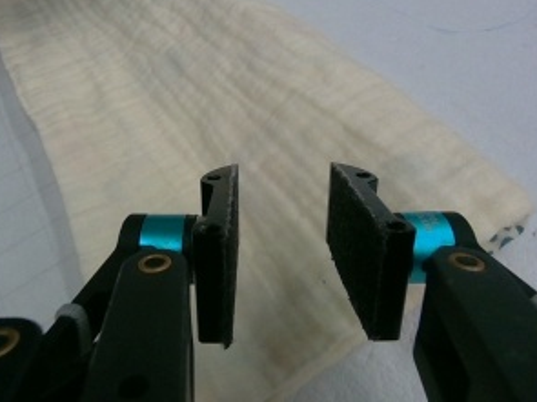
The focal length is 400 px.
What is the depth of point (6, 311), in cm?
14.6
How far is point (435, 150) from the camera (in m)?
0.152
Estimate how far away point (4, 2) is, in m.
0.271
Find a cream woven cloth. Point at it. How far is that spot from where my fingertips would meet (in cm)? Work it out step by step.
Where the fingertips would meet: at (274, 206), depth ≈ 11.2 cm
Cream woven cloth: at (177, 82), depth ≈ 20.0 cm
Ahead = object depth − fingertip depth = 20.0 − 11.2 = 8.8 cm
Right of the fingertips ≈ -4.2 cm
Down from the fingertips ≈ -5.7 cm
Distance = √(ahead² + right² + down²) = √(8.8² + (-4.2)² + (-5.7)²) = 11.3 cm
